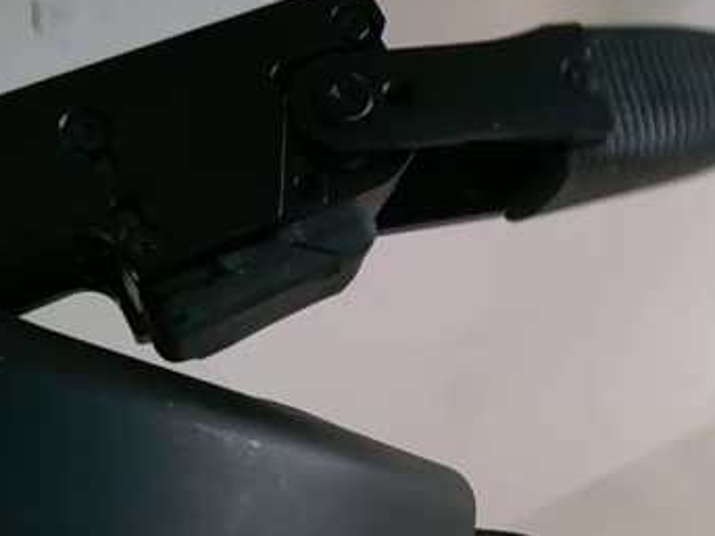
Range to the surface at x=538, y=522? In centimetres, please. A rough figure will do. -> 73 centimetres.
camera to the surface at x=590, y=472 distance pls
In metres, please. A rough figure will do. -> 0.73 metres.
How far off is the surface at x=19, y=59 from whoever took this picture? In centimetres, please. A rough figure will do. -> 26 centimetres.
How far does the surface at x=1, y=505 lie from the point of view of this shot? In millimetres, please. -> 55 millimetres.
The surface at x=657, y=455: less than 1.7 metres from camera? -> Yes.
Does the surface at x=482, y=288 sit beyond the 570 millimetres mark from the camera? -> No.
